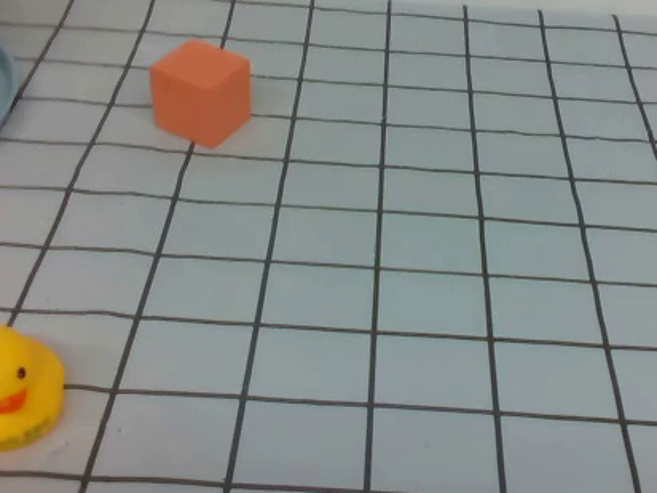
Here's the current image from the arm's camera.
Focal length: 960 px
As the crow flies, the surface at (511, 118) to the surface at (94, 291) is 24.3 cm.
Straight-line distance, the surface at (531, 410) to the surface at (45, 98): 30.5 cm.
The range from the camera to the surface at (606, 94) is 54.5 cm.
The estimated depth of the surface at (511, 118) from the camera is 52.4 cm.
The surface at (531, 410) lies at roughly 36.9 cm from the camera.
Looking through the camera, the surface at (94, 291) is about 41.3 cm away.
The camera is separated from the surface at (102, 481) by 34.1 cm.
